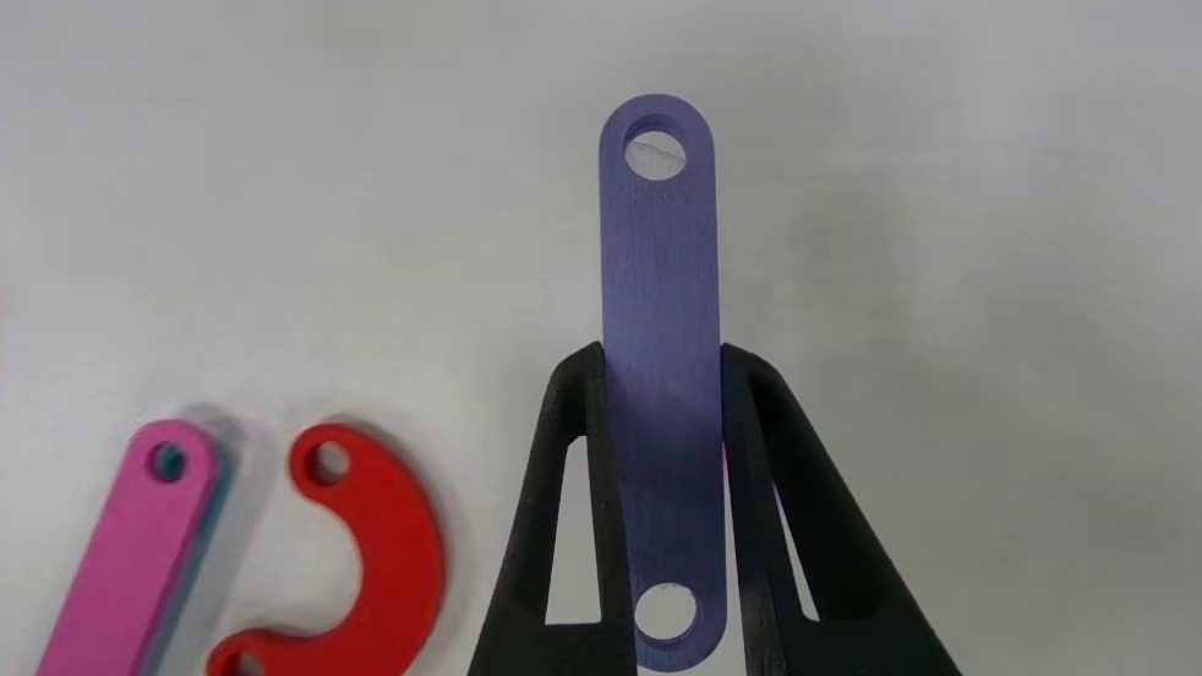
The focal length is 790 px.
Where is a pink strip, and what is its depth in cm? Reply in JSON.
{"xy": [146, 529], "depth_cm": 17.1}
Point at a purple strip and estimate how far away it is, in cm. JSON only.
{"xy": [657, 213], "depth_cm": 12.0}
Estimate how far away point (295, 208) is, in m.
0.185
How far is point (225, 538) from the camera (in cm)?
18.3
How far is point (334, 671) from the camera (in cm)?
17.5
